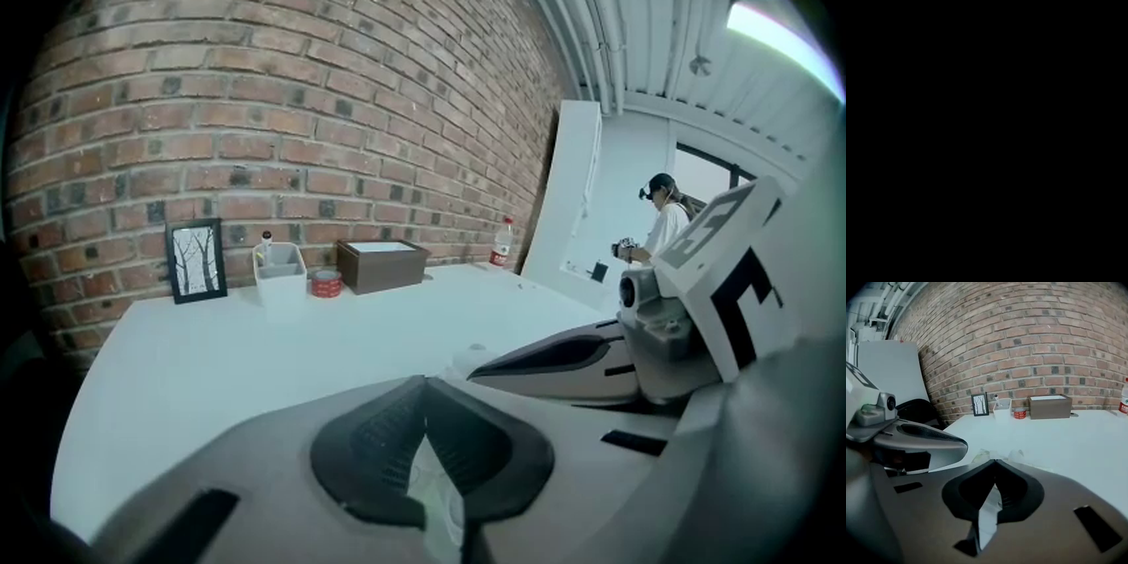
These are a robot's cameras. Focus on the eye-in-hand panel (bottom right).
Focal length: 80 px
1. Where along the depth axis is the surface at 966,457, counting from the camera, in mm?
roughly 262 millimeters
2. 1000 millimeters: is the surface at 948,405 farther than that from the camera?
no
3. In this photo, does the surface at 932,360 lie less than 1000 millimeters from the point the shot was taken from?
yes
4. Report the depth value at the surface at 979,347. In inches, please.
roughly 15 inches
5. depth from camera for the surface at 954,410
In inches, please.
roughly 28 inches
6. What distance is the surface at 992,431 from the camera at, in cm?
roughly 36 centimeters
